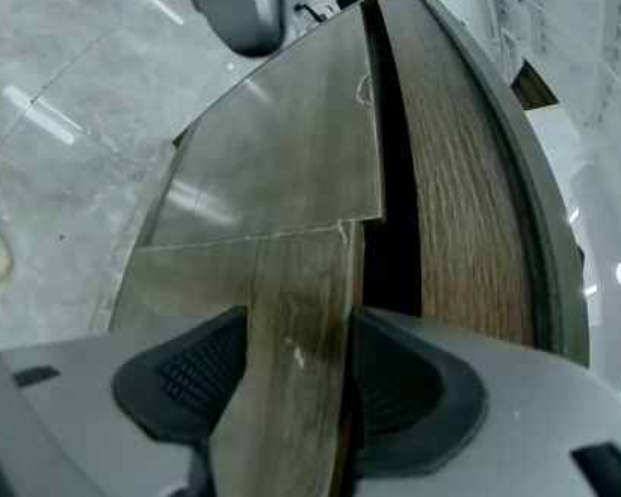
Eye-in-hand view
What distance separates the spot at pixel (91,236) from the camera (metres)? approximately 0.454 m
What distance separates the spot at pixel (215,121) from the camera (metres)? approximately 0.387 m
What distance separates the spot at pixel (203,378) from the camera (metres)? approximately 0.071 m
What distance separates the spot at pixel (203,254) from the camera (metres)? approximately 0.181 m
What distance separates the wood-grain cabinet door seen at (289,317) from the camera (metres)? approximately 0.129 m
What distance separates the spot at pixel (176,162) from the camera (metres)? approximately 0.480 m
